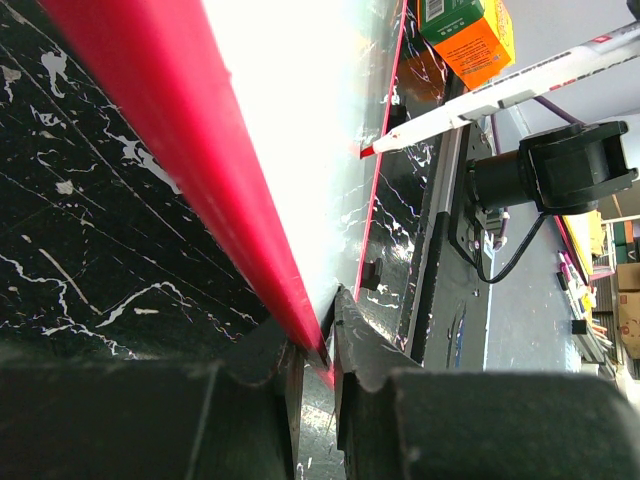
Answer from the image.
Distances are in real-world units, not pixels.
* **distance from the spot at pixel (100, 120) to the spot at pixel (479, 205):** 0.408 m
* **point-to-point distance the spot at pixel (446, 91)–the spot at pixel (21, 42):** 0.426 m
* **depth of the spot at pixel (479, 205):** 0.465 m
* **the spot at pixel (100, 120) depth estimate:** 0.181 m
